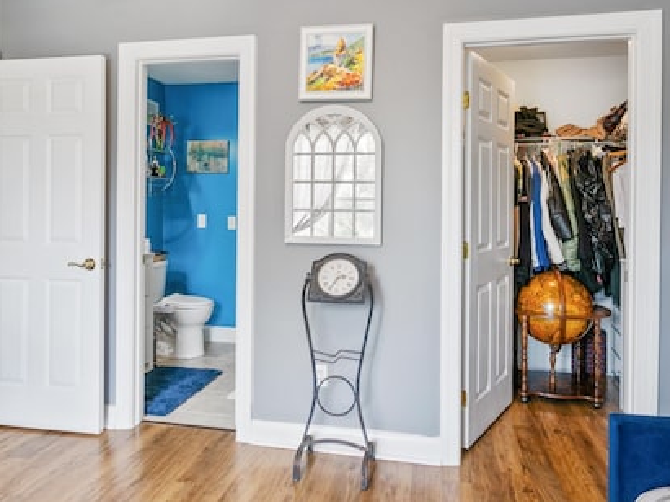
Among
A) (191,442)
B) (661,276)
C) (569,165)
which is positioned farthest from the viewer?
(569,165)

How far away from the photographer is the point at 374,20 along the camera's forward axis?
2672mm

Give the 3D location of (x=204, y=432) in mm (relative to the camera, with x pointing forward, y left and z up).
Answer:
(3076, 689, -954)

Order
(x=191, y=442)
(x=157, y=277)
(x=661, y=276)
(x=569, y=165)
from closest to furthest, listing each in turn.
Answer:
1. (x=661, y=276)
2. (x=191, y=442)
3. (x=569, y=165)
4. (x=157, y=277)

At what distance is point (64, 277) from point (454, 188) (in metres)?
2.07

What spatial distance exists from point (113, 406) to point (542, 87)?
140 inches

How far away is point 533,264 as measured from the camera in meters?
3.68

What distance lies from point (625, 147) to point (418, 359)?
213 cm

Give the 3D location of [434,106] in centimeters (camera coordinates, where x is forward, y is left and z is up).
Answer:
(264, -47, 68)

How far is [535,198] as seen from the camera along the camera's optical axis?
144 inches

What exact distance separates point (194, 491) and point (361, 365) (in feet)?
2.94

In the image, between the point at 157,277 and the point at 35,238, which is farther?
the point at 157,277

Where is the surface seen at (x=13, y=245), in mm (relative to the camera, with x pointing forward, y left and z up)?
(3058, 1725, 35)

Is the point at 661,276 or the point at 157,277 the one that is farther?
the point at 157,277

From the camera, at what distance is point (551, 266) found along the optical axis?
368 cm

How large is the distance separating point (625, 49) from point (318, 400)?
3021 mm

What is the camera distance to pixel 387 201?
273 centimetres

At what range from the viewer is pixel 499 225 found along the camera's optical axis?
10.6 feet

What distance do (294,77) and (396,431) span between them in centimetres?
180

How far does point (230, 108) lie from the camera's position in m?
4.87

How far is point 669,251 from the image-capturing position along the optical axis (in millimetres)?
2480

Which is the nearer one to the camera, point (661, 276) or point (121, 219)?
point (661, 276)

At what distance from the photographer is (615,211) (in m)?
3.59
